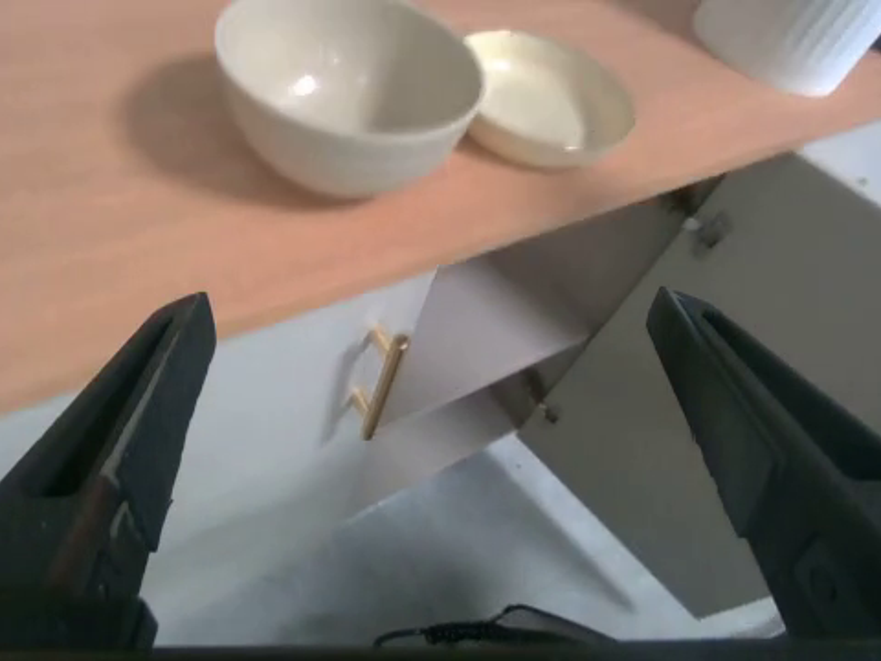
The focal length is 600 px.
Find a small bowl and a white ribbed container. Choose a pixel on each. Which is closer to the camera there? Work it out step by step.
Small bowl: pixel (390, 98), depth ≈ 37.8 cm
White ribbed container: pixel (793, 43), depth ≈ 51.9 cm
Comparison: 37.8 < 51.9
Answer: small bowl
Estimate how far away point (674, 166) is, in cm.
42.5
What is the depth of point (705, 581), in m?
0.816
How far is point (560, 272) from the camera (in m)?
0.828
